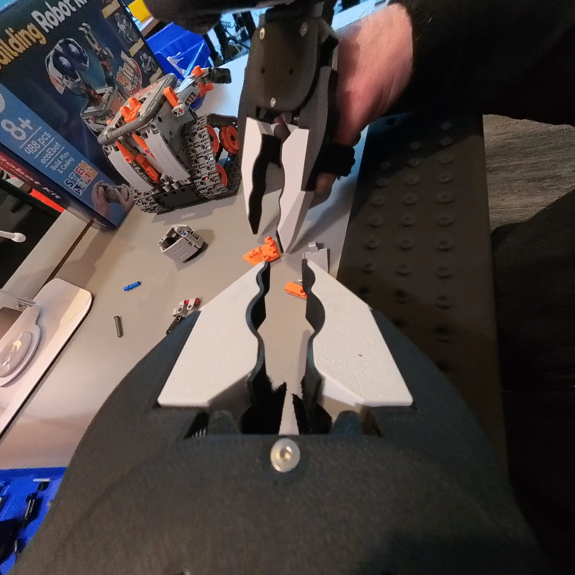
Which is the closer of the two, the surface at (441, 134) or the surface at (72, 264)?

the surface at (441, 134)

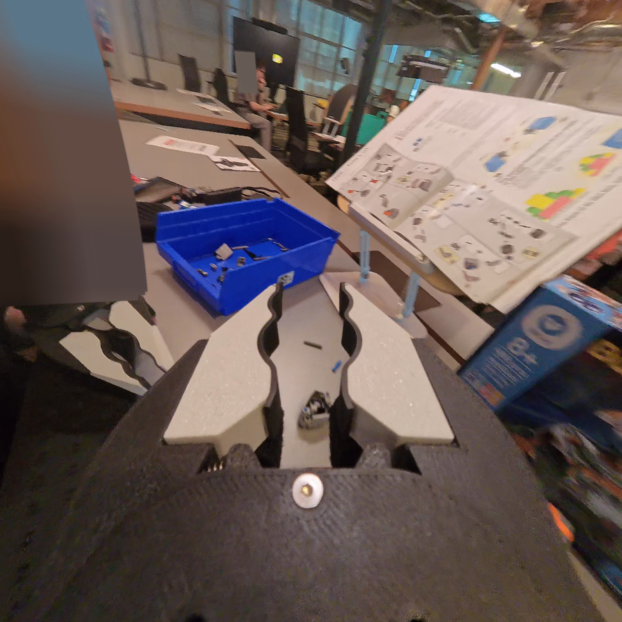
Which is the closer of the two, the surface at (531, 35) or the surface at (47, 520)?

the surface at (47, 520)

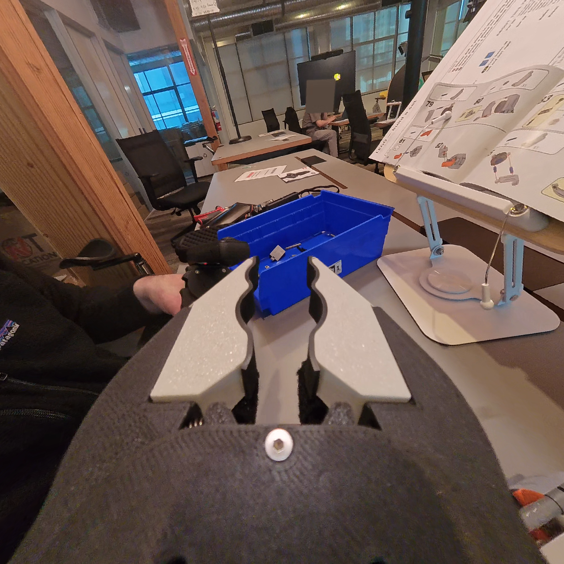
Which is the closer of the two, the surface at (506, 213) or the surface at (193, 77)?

the surface at (506, 213)

